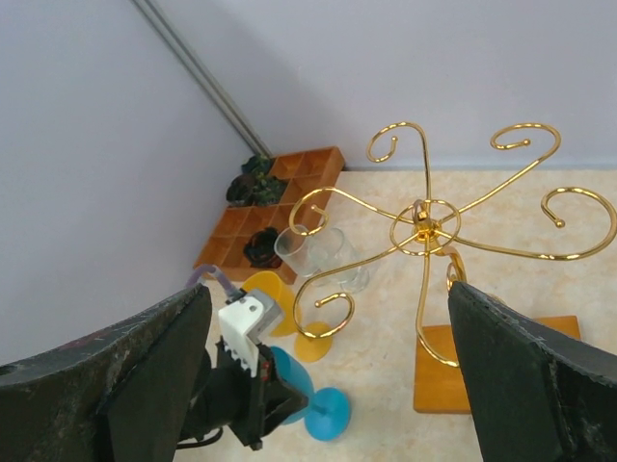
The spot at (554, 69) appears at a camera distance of 0.58m.
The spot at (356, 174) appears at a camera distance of 0.94m.
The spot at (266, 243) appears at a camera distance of 0.84m.
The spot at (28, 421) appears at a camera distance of 0.06m.
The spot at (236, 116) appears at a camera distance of 1.04m.
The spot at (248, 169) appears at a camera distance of 1.07m.
